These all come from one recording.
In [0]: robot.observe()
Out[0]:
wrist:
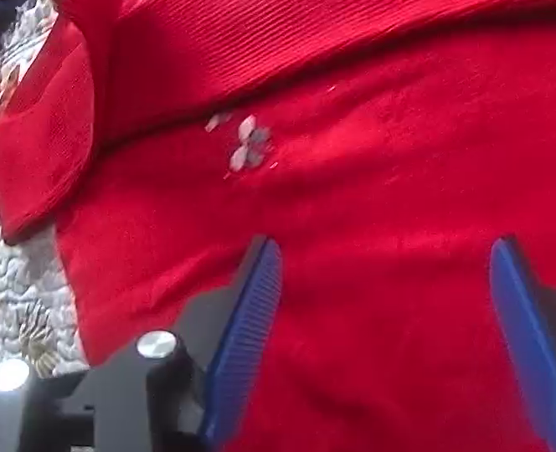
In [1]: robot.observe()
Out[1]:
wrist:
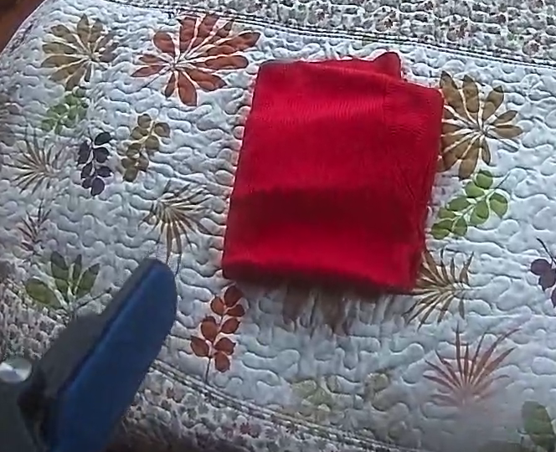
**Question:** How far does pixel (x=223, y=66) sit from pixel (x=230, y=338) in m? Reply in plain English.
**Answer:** Estimated: 0.359 m.

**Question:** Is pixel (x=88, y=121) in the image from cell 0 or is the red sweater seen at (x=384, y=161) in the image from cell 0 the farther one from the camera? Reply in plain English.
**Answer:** Farther: pixel (x=88, y=121) in the image from cell 0

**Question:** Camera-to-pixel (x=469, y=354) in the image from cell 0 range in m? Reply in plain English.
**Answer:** 0.220 m from the camera.

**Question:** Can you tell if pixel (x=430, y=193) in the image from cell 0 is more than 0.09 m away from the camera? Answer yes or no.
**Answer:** Yes

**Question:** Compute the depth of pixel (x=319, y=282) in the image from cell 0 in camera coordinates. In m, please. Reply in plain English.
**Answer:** About 0.262 m.

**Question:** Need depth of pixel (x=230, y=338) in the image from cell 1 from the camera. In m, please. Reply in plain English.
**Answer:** Roughly 0.588 m.

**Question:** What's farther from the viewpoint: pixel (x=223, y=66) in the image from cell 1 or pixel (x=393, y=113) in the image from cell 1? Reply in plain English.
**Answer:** My answer is pixel (x=223, y=66) in the image from cell 1.

